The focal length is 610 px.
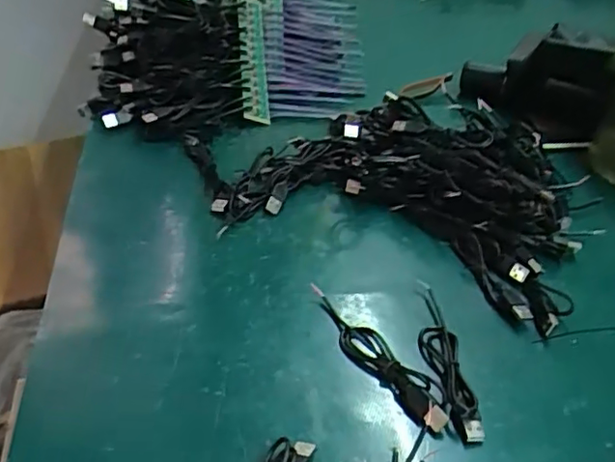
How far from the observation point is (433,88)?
0.707m

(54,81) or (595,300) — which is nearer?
(595,300)

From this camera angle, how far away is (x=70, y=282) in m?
0.455

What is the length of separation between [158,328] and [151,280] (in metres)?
0.044

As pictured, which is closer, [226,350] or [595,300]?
[226,350]

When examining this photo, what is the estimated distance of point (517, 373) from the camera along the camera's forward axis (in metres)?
0.421

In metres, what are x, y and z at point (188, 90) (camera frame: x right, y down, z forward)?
(-0.122, -0.144, 0.628)

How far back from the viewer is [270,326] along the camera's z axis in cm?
44.0

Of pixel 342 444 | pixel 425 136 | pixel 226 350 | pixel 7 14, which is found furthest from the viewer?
pixel 7 14

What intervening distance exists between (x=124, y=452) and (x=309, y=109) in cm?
42.9

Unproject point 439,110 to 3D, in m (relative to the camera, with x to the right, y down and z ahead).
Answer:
(0.154, -0.140, 0.717)

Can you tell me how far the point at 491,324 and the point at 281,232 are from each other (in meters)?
0.185

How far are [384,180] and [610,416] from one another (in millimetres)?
257

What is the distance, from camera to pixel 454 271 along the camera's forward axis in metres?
0.501

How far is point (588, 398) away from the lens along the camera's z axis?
0.409m

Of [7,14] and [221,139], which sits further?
[7,14]

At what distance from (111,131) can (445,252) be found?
357 mm

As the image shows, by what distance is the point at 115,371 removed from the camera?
1.324 ft

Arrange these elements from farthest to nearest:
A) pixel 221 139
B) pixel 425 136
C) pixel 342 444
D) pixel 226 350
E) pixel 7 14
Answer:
1. pixel 7 14
2. pixel 221 139
3. pixel 425 136
4. pixel 226 350
5. pixel 342 444

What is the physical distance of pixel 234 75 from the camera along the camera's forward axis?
0.647 meters

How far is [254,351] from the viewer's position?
0.421 metres

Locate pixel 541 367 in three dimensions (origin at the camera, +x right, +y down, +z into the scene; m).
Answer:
(0.162, 0.095, 0.427)

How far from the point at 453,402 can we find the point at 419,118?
0.273 metres
